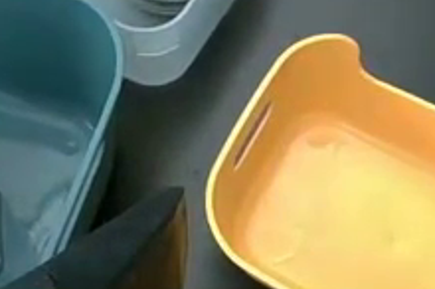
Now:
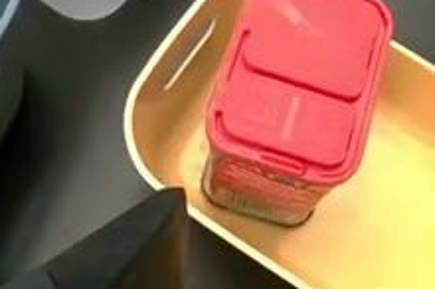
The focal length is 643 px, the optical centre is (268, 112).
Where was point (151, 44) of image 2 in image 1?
[217, 101]
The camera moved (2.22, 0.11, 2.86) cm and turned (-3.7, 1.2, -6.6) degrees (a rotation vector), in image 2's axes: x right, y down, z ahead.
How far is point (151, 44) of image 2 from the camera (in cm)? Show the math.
Match in image 1: (217, 101)
Lens distortion: small
With the camera's turn undone = (217, 101) rotated by (3.7, -1.2, 6.6) degrees = (207, 53)
Parallax in x = 207 − 151 = 56 px
Pixels from centre = 207 − 268 = -61 px
Depth = (focal length × move right − pixels from centre × move ahead) / parallax = (643 × 2.22 − (-61) × 2.86) / 56 = (1427.46 − (-174.46)) / 56 = 1601.92 / 56 = 28.6 cm
